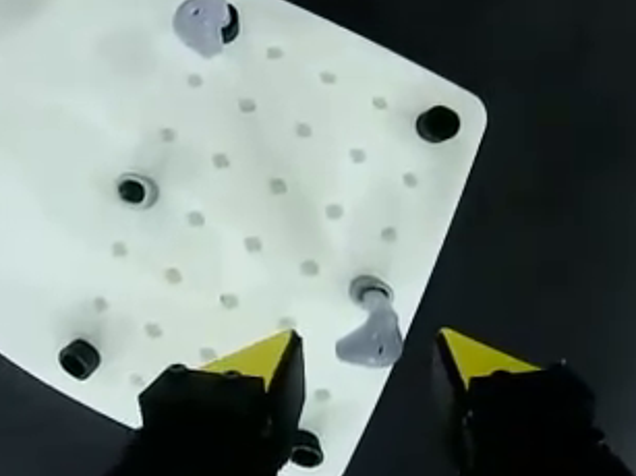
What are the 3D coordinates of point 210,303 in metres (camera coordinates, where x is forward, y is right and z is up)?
(0.138, -0.035, -0.021)

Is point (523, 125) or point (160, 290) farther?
point (523, 125)

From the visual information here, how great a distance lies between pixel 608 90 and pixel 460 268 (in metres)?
0.11

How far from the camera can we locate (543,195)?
16.0 cm

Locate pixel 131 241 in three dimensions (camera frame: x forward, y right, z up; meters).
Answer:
(0.133, -0.060, -0.002)

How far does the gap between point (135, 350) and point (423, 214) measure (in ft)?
0.36

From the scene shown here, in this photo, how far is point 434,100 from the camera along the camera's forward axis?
144 mm

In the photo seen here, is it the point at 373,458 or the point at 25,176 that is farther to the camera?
the point at 373,458

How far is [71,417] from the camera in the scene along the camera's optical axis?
0.456 ft

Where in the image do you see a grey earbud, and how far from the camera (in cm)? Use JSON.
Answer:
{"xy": [363, 336], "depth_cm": 11.4}

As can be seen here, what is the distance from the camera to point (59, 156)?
0.13 meters

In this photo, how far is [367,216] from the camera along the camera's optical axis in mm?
144

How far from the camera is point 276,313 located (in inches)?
5.58

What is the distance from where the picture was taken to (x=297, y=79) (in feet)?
0.45

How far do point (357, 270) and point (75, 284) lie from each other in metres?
0.10

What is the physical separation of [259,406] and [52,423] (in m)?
0.12

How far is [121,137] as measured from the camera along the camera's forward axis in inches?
5.14
